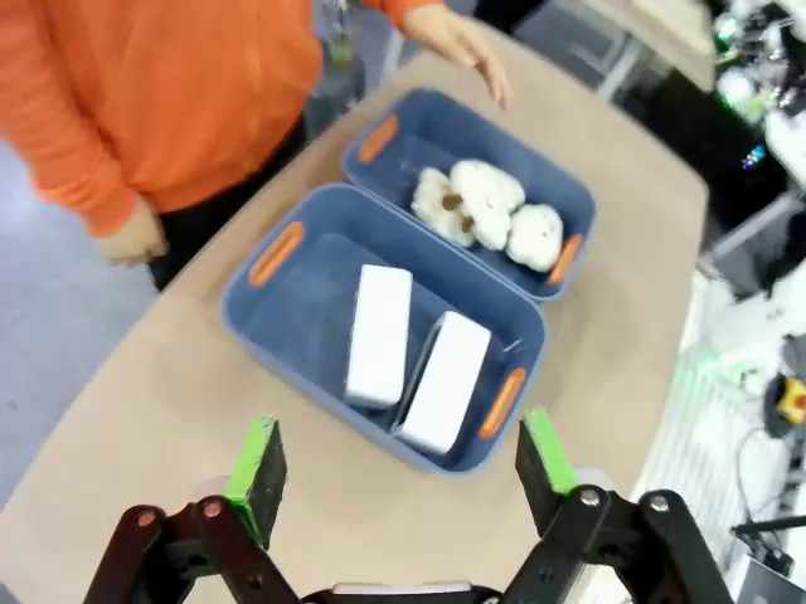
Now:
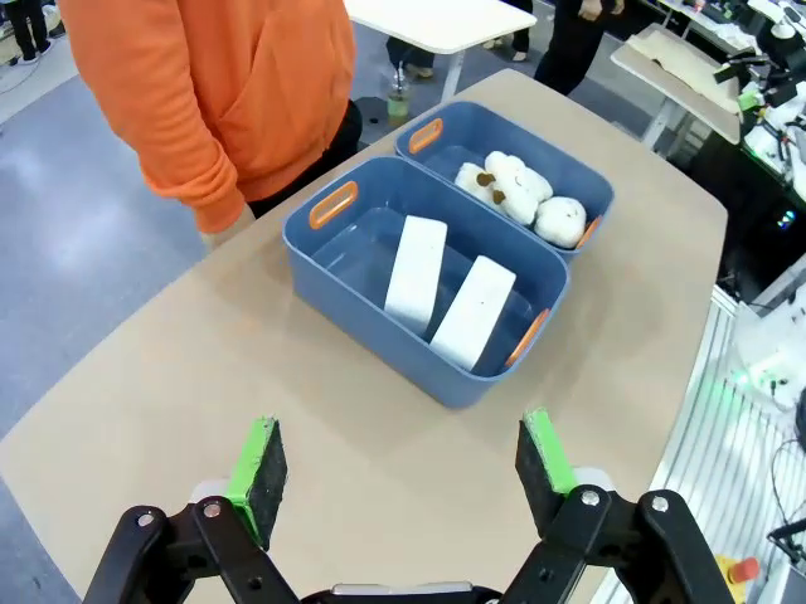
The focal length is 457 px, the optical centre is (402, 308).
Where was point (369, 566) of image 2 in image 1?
out of view
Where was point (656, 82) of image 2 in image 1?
[628, 20]
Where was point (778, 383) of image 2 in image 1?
[748, 372]
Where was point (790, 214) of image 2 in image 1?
[756, 153]
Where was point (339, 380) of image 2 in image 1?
[304, 456]
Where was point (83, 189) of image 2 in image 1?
[17, 167]
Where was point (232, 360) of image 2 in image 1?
[190, 445]
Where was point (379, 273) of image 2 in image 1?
[335, 324]
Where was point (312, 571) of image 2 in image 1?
out of view
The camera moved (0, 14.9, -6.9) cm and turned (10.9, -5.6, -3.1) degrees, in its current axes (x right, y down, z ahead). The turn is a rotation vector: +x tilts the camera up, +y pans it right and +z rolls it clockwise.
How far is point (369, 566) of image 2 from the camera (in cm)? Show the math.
Same point in image 1: out of view, so can't triangulate
Depth by eye ≈ 38.0 cm
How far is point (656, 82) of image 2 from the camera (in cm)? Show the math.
Same point in image 1: (628, 20)
Lens distortion: too large to triangulate
Depth by eye ≈ 141.9 cm
